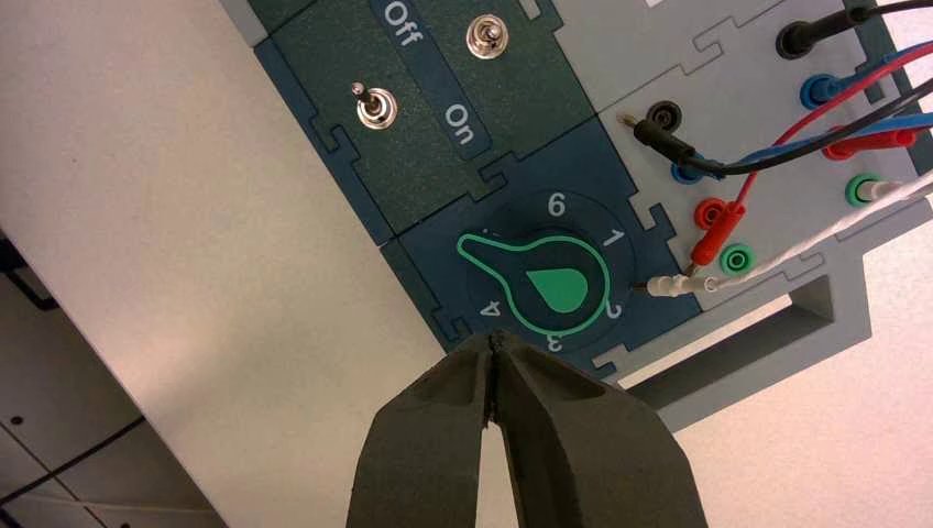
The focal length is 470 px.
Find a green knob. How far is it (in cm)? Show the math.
Position in the image: (545, 289)
Endpoints: (532, 330), (534, 241)
Size in the image = sqrt((534 - 532)^2 + (330 - 241)^2) = 89 px
Real size ≈ 3.6 cm
Depth = focal length * real size / size in the image = 470 * 3.6 / 89 = 19.0 cm
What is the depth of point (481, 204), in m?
0.201
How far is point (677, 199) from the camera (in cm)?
19.5
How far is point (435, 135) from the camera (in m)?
0.197
